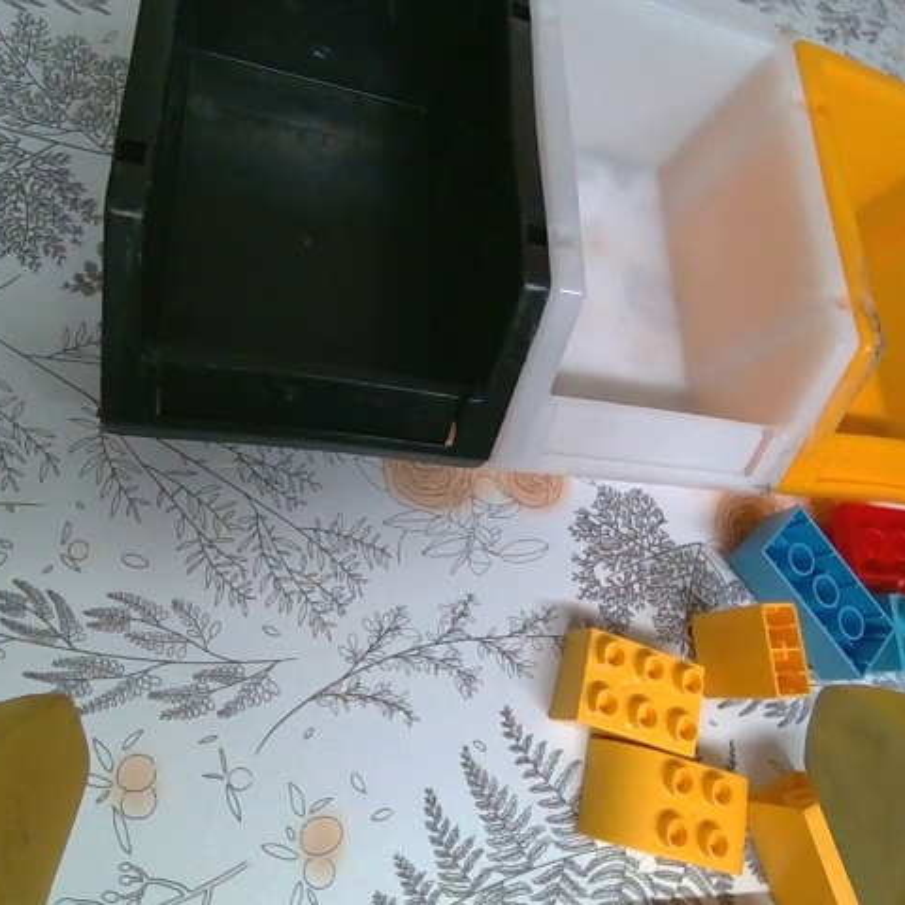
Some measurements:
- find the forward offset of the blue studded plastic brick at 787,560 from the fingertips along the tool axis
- 17.2 centimeters or so.
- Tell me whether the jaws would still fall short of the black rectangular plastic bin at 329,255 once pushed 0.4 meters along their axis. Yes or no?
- No.
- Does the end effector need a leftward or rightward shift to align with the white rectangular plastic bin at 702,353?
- Going by the photo, right.
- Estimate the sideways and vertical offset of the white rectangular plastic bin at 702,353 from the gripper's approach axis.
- It's 11.4 centimeters right and 2.9 centimeters down.
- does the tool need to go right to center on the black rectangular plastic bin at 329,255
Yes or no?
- No.
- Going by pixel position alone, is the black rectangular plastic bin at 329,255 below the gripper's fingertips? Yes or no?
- No.
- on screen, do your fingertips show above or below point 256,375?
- The fingertips appear below point 256,375 in the shot.
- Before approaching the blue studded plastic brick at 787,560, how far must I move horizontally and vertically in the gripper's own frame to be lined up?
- It's 13.7 centimeters right and 9.2 centimeters down.
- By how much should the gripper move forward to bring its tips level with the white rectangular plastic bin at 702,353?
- Something like 23.8 centimeters.
